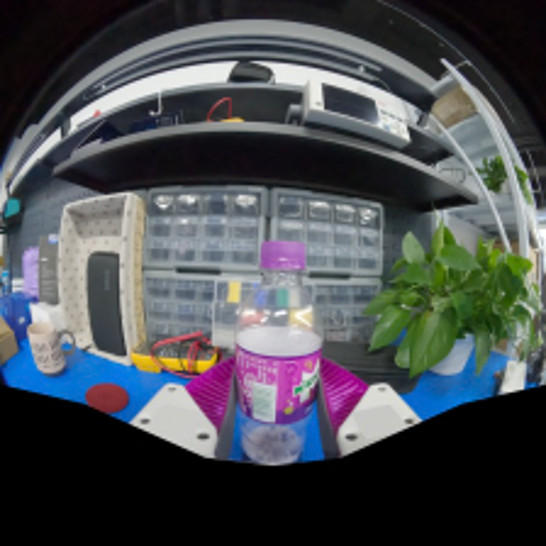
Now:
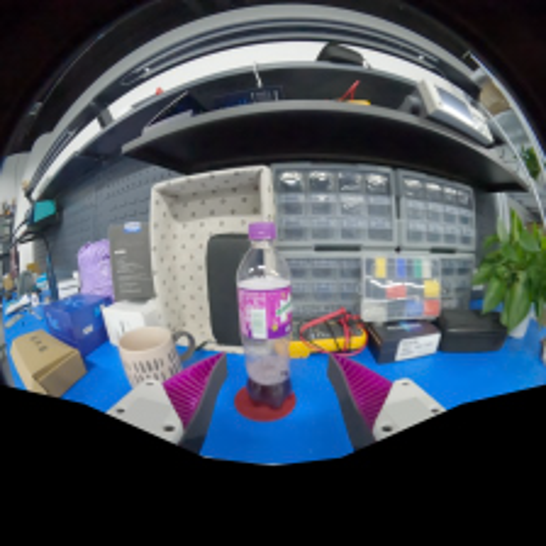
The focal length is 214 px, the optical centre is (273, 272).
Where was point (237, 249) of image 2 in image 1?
[104, 267]
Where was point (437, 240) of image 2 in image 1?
[321, 263]
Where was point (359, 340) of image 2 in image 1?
[205, 364]
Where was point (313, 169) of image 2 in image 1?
[183, 192]
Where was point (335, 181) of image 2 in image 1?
[201, 203]
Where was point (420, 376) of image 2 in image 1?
hidden
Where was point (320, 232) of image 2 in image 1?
[182, 254]
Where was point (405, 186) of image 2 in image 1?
[280, 205]
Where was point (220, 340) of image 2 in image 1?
[99, 346]
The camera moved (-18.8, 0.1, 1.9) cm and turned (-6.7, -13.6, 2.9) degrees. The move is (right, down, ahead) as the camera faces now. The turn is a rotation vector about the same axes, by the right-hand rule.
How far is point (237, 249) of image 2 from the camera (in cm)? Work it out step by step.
Match in image 1: (104, 267)
Lens distortion: too large to triangulate
Depth by eye ≈ 36.4 cm
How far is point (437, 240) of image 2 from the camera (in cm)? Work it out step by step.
Match in image 1: (321, 263)
Lens distortion: too large to triangulate
Depth by eye ≈ 38.9 cm
